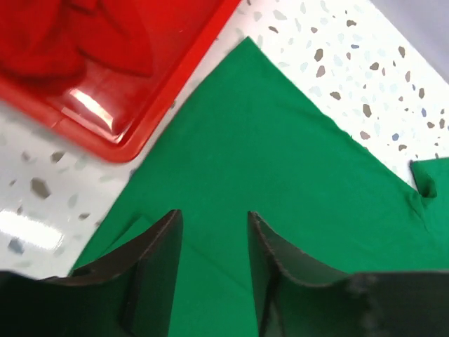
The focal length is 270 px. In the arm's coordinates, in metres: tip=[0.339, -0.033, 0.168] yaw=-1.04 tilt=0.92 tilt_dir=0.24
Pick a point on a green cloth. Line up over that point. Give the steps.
Green cloth: pixel (248, 145)
Spot straight below the gripper: (167, 196)
Offset right in the picture ≈ 0.096 m
Offset up in the picture ≈ 0.059 m
Picture right, in the arm's axes = (cos(yaw), sin(yaw)) = (cos(-1.04), sin(-1.04)) = (0.506, -0.862)
Picture up, in the arm's axes = (-sin(yaw), cos(yaw)) = (0.862, 0.506)
Move = offset right * picture right + offset up * picture up = 0.096 * (0.506, -0.862) + 0.059 * (0.862, 0.506) = (0.099, -0.053) m
Target = tip + move = (0.339, -0.033) + (0.099, -0.053) = (0.438, -0.086) m
Distance to move = sqrt(0.099^2 + (-0.053)^2) = 0.112 m
Lined up before the move (within 0.02 m)? 0.112 >= 0.02, so no
